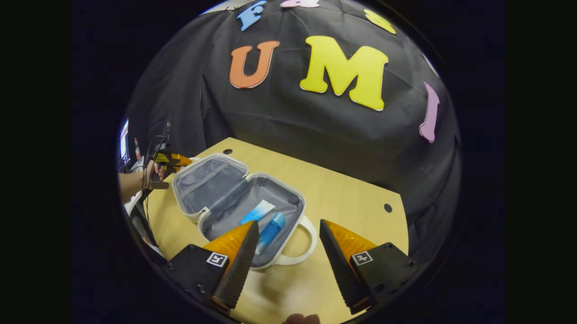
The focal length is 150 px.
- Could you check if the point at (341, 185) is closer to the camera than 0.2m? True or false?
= false
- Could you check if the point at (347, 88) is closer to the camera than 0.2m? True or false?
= false
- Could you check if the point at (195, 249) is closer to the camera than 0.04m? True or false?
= false
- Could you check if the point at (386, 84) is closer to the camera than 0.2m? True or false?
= false
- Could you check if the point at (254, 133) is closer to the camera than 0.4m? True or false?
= false
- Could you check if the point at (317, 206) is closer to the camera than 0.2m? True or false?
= false
